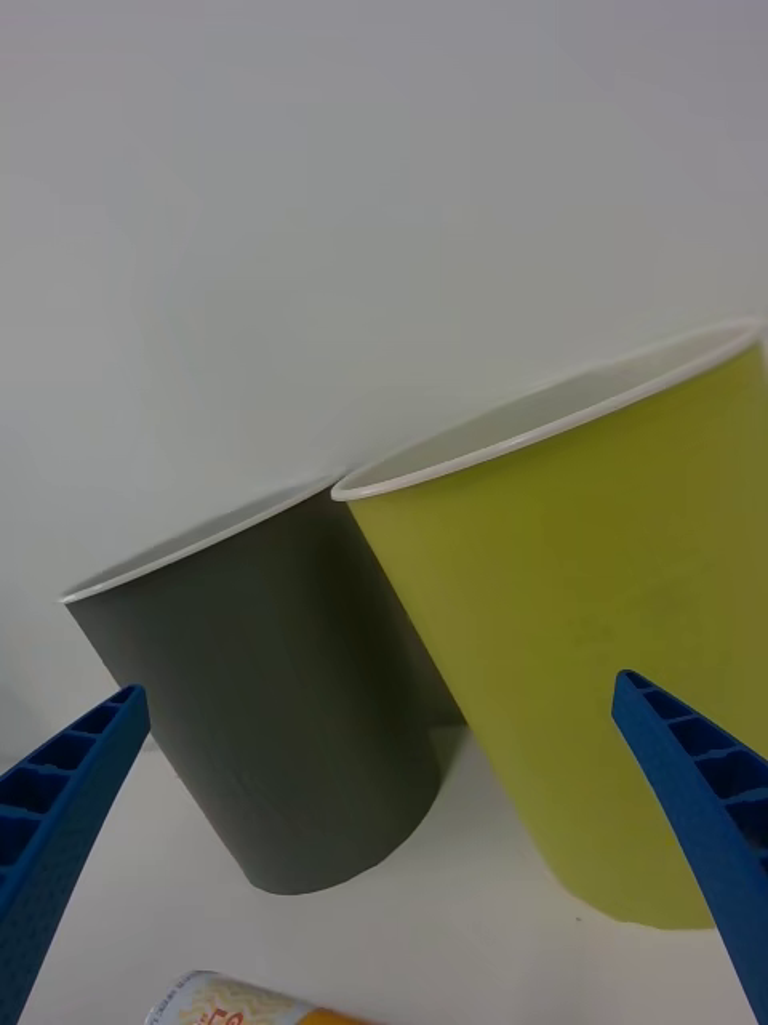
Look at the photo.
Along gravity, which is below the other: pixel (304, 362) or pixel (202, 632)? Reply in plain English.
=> Of pixel (304, 362) and pixel (202, 632), pixel (202, 632) is lower.
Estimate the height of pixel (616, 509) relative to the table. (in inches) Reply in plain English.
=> Measured up from the table, pixel (616, 509) is at 7.8 inches.
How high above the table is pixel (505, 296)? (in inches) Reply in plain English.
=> Pixel (505, 296) is 11.5 inches above the table.
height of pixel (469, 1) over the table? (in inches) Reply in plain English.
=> Relative to the table, the height of pixel (469, 1) is 17.3 inches.
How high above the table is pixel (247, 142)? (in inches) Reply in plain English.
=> Measured up from the table, pixel (247, 142) is at 18.0 inches.
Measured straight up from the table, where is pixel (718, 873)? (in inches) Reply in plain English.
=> Measured up from the table, pixel (718, 873) is at 6.8 inches.
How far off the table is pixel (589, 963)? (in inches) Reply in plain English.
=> Pixel (589, 963) is 0.0 inches above the table.
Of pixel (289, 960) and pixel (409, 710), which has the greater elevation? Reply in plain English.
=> Of pixel (289, 960) and pixel (409, 710), pixel (409, 710) is higher.
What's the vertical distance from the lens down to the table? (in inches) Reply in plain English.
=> The lens's height over the table is 10.2 inches.
